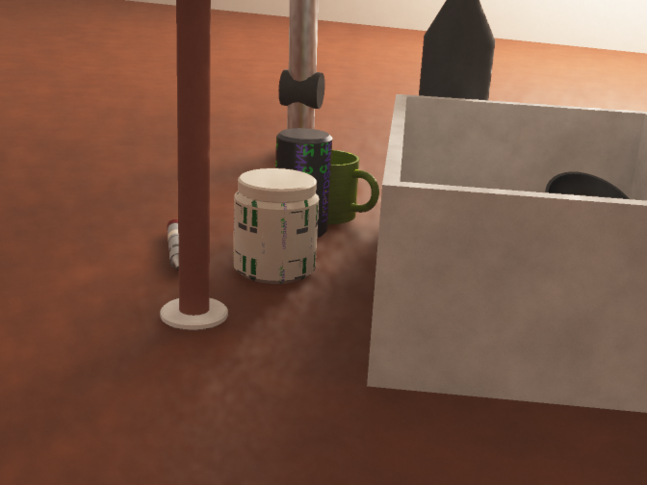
[INFO] pixel x=325, y=220 depth (from camera): 101.7 cm
[INFO] closest to lens, pixel x=16, y=356 or the jar located at x=275, y=225: pixel x=16, y=356
[INFO] pixel x=314, y=159 depth estimate: 97.4 cm
[INFO] range pixel x=487, y=304 to the jar located at x=275, y=225: 27.2 cm
[INFO] pixel x=487, y=304 camera range: 65.1 cm
